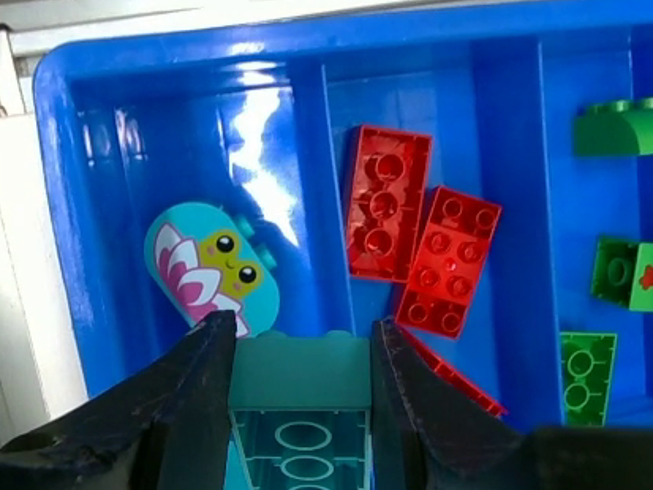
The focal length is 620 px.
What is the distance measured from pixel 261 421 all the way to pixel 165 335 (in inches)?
5.74

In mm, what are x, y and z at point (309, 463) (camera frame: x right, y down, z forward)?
(-4, 55, 155)

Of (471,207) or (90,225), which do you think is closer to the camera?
(90,225)

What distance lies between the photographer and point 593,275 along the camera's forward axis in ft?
1.01

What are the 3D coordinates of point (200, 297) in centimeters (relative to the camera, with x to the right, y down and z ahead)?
(-4.9, 2.1, 24.3)

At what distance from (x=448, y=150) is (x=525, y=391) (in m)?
0.12

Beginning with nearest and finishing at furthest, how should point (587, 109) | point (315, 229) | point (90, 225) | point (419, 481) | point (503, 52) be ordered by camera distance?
point (419, 481)
point (90, 225)
point (503, 52)
point (315, 229)
point (587, 109)

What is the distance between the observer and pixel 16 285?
272 mm

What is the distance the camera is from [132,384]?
98 millimetres

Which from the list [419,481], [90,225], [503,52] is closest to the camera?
[419,481]

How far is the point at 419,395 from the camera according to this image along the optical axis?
94 millimetres

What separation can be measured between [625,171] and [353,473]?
22.4 cm

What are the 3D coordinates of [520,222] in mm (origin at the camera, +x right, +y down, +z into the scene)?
(81, -9, 260)

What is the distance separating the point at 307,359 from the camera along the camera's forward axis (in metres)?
0.14

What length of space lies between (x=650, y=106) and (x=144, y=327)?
0.786 feet

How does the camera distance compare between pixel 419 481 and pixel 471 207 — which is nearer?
pixel 419 481

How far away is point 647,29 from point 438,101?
0.09 meters

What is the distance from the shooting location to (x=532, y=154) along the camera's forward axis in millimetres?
244

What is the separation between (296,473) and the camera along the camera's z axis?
15.7 centimetres

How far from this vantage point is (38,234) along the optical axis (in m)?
0.27

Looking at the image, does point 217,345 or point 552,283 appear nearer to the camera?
point 217,345

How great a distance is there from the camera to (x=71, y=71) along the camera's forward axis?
0.597 feet

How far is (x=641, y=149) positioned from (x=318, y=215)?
5.31 inches
